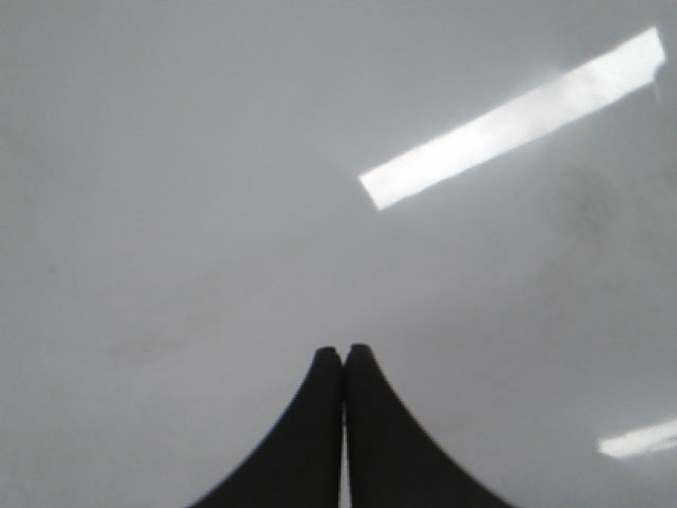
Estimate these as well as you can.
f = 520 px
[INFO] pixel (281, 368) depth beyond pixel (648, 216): 3.9 centimetres
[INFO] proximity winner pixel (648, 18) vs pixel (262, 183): pixel (648, 18)
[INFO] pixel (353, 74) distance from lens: 25.9 centimetres
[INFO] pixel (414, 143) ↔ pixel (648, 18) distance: 10.8 centimetres
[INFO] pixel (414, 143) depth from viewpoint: 24.3 centimetres
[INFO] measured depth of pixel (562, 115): 22.1 centimetres
